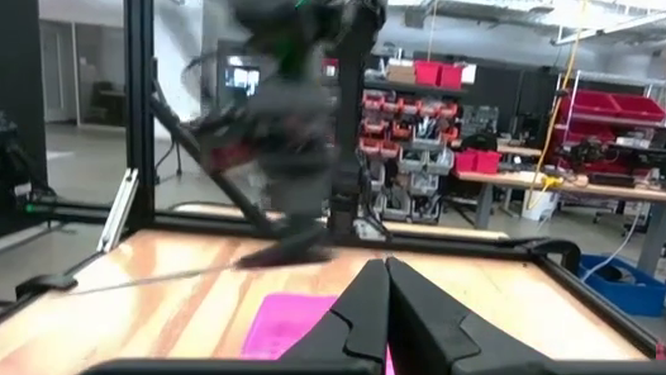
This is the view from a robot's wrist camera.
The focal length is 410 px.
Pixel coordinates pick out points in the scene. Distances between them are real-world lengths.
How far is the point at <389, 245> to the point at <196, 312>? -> About 38 cm
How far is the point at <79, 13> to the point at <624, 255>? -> About 592 cm
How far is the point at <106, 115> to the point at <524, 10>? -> About 500 cm
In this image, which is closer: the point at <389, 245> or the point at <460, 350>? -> The point at <460, 350>
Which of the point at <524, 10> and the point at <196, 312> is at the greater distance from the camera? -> The point at <524, 10>
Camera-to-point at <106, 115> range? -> About 489 cm
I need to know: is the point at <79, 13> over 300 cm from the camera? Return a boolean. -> True
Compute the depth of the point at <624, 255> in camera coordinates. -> About 311 cm
